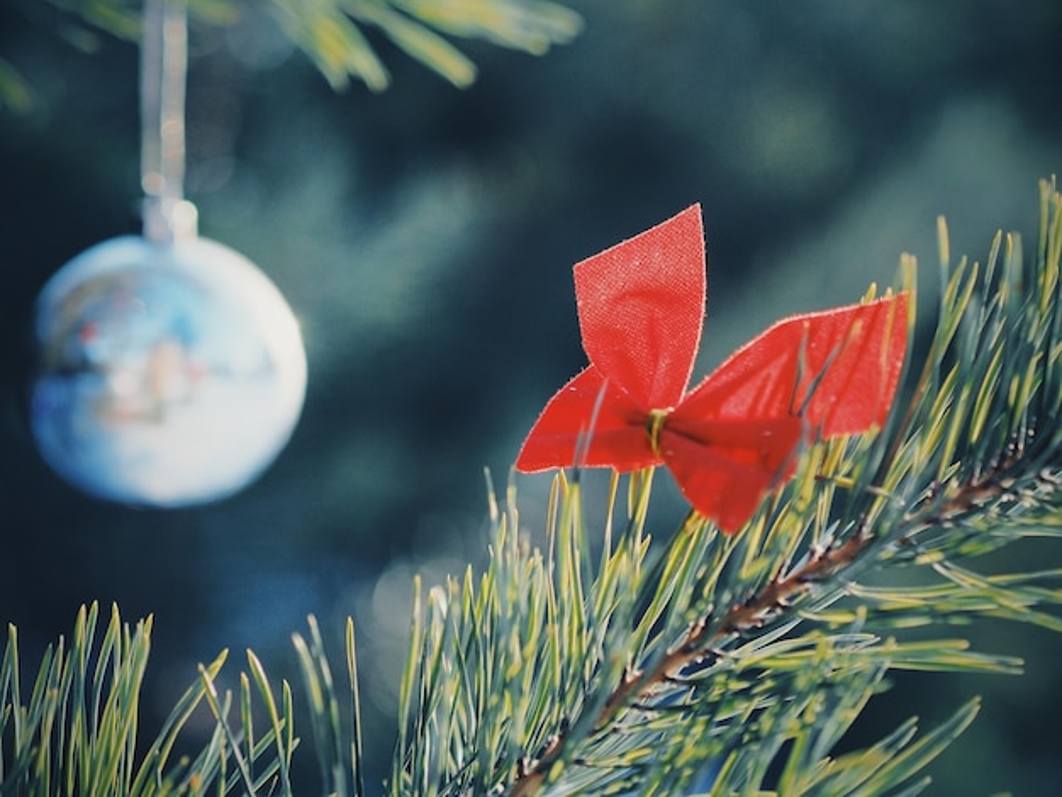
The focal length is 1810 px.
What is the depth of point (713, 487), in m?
0.237
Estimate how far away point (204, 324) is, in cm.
42.3
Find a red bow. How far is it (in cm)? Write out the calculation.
Pixel: (730, 402)
Endpoints: (560, 389), (896, 382)
Size in the image = √((896 - 560)² + (389 - 382)²) = 336 px
Actual size ≈ 4.7 cm
Distance from the camera = focal length × actual size / size in the image = 1810 × 4.7 / 336 = 25.3 cm
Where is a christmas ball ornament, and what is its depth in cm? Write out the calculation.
Pixel: (163, 372)
Endpoints: (34, 378), (302, 365)
Size in the image = √((302 - 34)² + (378 - 365)²) = 268 px
Actual size ≈ 6.3 cm
Distance from the camera = focal length × actual size / size in the image = 1810 × 6.3 / 268 = 42.5 cm
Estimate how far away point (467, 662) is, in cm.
26.5
